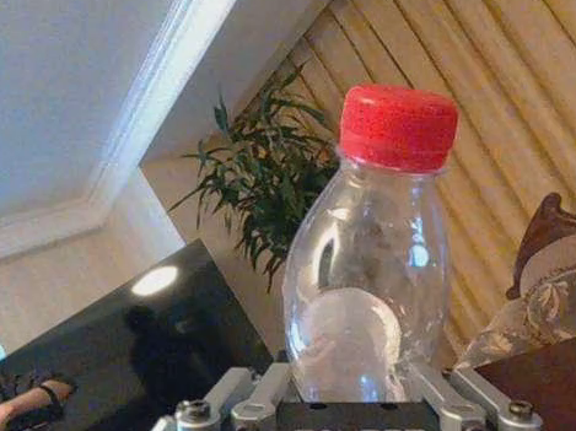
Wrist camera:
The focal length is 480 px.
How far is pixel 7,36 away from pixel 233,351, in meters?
Approximately 1.71 m.
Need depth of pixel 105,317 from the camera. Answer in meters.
Approximately 2.59 m.
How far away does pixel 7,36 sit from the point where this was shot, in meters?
Approximately 1.92 m.
